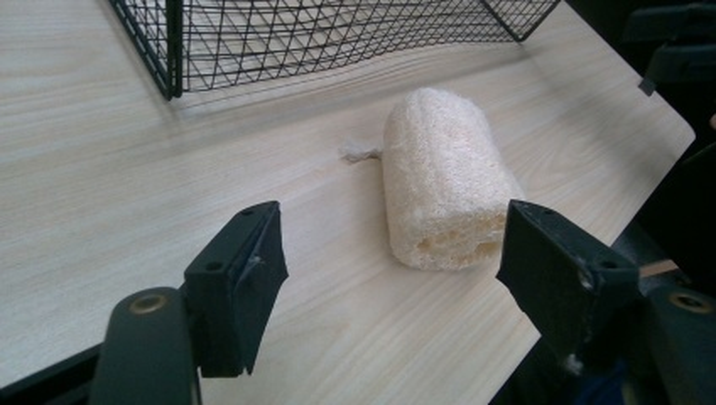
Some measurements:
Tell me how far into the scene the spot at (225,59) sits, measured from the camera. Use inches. 8.4 in
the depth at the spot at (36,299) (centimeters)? 12.5 cm
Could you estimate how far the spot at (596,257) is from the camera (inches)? 2.7 in
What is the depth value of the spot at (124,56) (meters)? 0.188 m
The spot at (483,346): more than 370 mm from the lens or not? nope
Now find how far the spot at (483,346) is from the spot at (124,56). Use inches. 9.4 in
